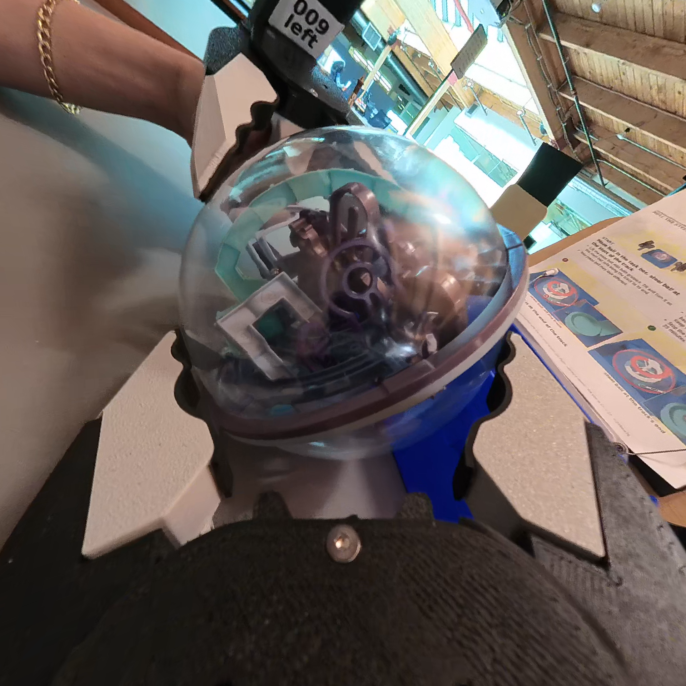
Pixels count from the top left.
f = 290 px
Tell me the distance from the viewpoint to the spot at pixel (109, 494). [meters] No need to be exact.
Depth: 0.06 m.
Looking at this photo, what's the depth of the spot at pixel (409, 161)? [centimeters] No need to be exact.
Roughly 11 cm from the viewpoint.
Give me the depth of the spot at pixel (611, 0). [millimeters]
Approximately 3555 mm.
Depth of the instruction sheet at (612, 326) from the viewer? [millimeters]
340 mm or so.
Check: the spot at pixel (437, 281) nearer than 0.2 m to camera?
yep
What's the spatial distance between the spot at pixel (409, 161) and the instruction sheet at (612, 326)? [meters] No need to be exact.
Roughly 0.38 m in a straight line.
